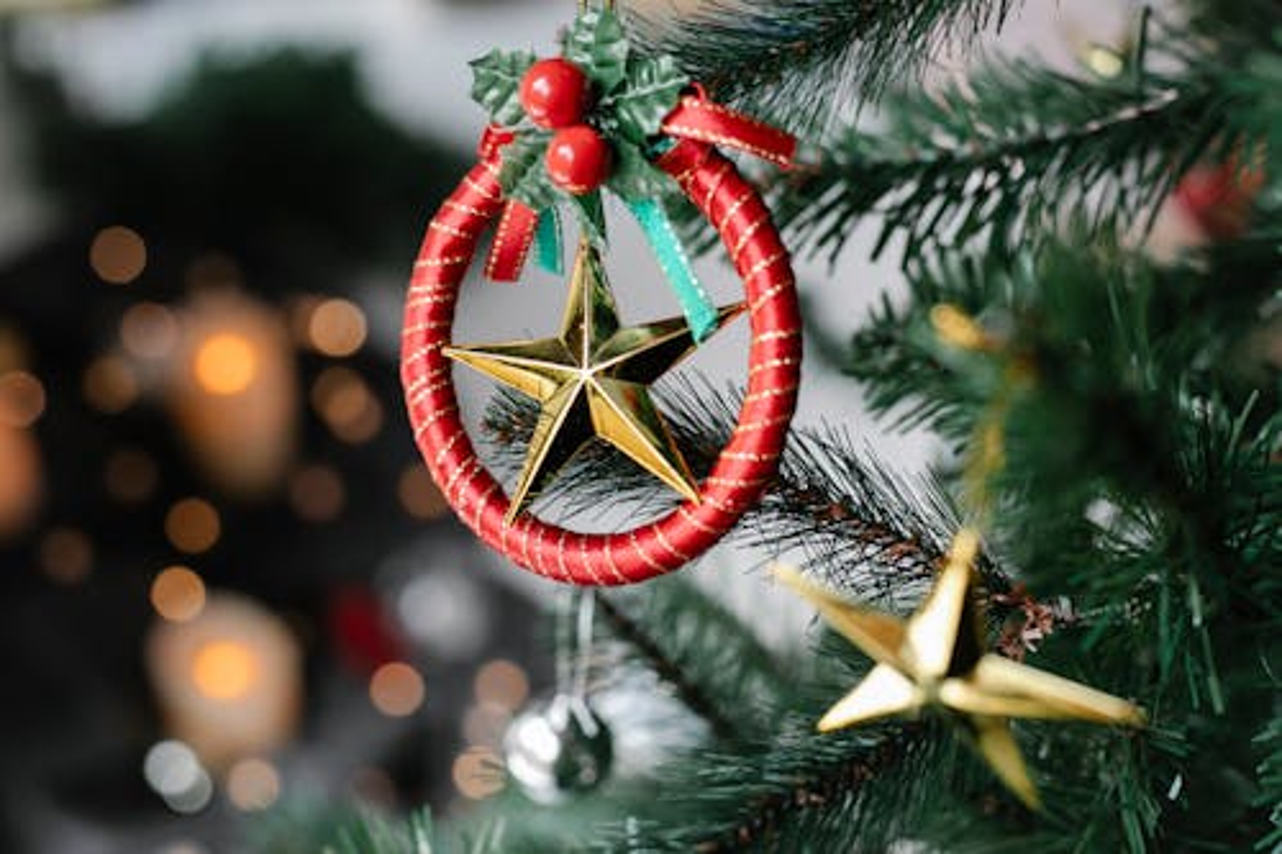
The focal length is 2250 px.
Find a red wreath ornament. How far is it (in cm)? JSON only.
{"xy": [511, 250], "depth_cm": 47.9}
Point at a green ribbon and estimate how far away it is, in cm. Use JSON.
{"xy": [678, 267], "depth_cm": 45.8}
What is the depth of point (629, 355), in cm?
45.9
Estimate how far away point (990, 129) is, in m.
0.496
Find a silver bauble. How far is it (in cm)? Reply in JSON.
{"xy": [557, 750], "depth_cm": 60.9}
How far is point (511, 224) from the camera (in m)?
0.478
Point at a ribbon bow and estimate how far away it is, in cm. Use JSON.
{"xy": [649, 214], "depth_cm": 46.3}
